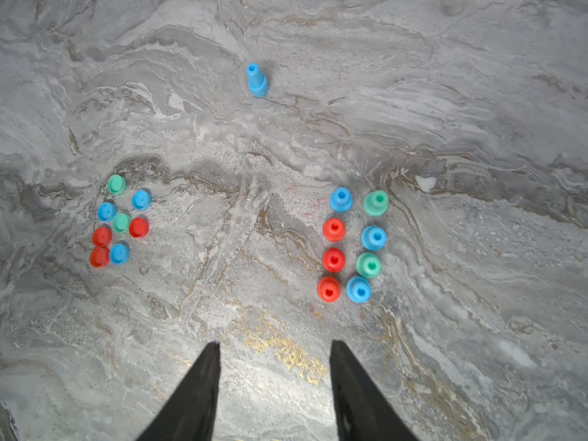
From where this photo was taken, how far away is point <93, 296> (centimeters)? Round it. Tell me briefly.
In this image, the depth of point <93, 296> is roughly 32 cm.
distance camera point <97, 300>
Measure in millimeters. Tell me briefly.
Seen from the camera, point <97, 300> lies at a depth of 323 mm.
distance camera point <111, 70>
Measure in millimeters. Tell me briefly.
The estimated depth of point <111, 70> from the camera is 379 mm.
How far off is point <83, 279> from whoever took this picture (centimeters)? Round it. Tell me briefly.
Along the camera's viewing axis, point <83, 279> is 33 cm out.
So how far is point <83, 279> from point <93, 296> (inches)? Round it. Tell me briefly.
The direct distance between point <83, 279> and point <93, 296> works out to 1 in.
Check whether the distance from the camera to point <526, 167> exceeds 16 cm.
Yes
